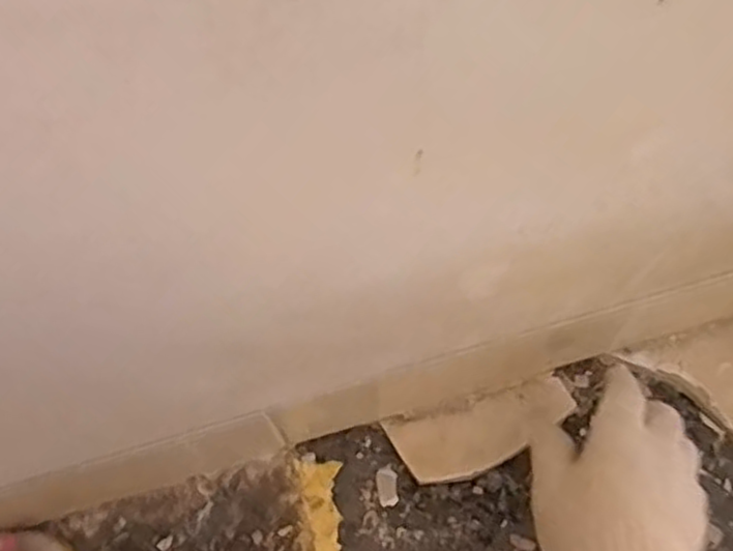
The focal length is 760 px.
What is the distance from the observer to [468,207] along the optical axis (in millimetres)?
327

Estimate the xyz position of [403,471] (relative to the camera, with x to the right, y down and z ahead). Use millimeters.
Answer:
(27, 146, 567)

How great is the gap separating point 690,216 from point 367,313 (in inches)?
7.07

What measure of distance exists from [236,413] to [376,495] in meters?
0.155

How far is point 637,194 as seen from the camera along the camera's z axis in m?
0.356

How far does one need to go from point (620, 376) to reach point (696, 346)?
0.504 feet

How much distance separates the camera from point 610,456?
0.430 metres

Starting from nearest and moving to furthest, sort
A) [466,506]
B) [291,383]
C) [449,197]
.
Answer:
1. [449,197]
2. [291,383]
3. [466,506]

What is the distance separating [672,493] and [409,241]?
219 mm

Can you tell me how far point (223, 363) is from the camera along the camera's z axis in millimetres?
389

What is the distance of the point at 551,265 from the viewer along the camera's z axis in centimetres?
40.7

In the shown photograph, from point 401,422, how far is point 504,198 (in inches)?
11.27

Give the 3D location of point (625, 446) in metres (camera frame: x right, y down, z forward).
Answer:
(0.147, 0.097, 0.432)

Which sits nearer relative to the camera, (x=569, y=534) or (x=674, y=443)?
(x=569, y=534)

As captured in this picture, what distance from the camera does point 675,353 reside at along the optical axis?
0.593 m

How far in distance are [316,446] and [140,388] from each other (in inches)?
8.28

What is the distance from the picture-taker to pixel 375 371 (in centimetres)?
45.8

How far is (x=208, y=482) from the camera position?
1.855 feet

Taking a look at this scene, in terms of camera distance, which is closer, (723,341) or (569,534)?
(569,534)

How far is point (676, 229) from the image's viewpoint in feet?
1.363

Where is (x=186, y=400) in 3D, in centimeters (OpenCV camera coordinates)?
(-10.1, 7.0, 42.7)

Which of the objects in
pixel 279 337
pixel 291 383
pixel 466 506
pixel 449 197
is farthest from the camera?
pixel 466 506

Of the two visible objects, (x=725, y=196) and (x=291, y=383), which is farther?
(x=291, y=383)
